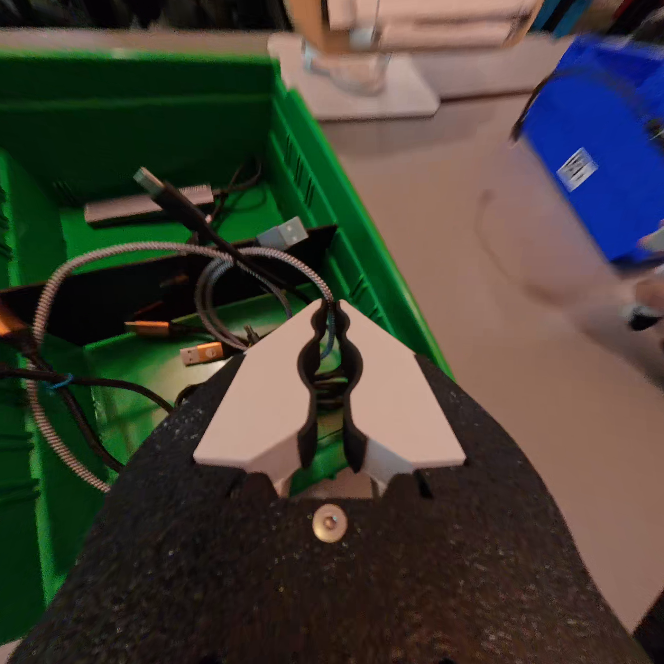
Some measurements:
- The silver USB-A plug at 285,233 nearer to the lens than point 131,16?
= Yes.
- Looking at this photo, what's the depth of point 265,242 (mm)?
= 158
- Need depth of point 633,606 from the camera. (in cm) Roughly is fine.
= 22
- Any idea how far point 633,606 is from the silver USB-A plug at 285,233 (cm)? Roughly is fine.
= 38
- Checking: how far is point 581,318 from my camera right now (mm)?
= 327
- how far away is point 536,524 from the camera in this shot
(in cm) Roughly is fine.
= 5
